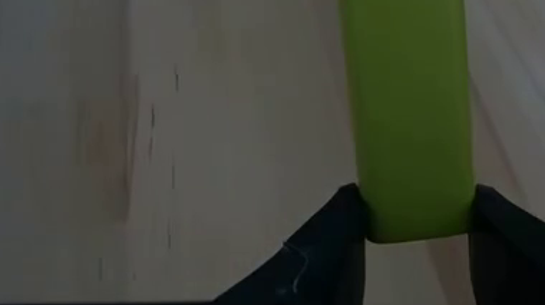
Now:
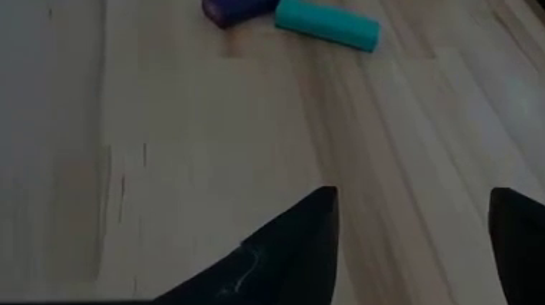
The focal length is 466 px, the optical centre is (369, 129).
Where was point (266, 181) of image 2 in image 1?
[316, 112]
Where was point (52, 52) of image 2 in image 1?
out of view
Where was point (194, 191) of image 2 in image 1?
[233, 123]
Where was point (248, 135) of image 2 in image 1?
[294, 59]
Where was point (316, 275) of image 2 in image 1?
on the gripper
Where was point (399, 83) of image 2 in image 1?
[469, 0]
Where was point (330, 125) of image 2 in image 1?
hidden
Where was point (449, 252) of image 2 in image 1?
[539, 196]
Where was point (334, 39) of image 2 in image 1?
out of view
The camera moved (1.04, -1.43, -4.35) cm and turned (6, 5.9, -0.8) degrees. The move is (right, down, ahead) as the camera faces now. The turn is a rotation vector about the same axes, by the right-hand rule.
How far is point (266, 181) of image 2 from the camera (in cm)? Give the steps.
Match in image 1: (316, 112)
Lens distortion: small
With the camera's turn undone = (316, 112) rotated by (-6, -5.9, 0.8) degrees = (266, 160)
Shift in y = 160 - 181 = -21 px
Pixels from centre = 160 - 129 = 31 px
Depth = (focal length · move down - pixels from centre · move ahead) / shift = (466 · (-1.43) - 31 · (-4.35)) / (-21) = (-666.38 - (-134.85)) / (-21) = -531.53 / (-21) = 25.3 cm
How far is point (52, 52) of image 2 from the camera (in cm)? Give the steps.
Match in image 1: out of view, so can't triangulate
Depth by eye ≈ 27.2 cm
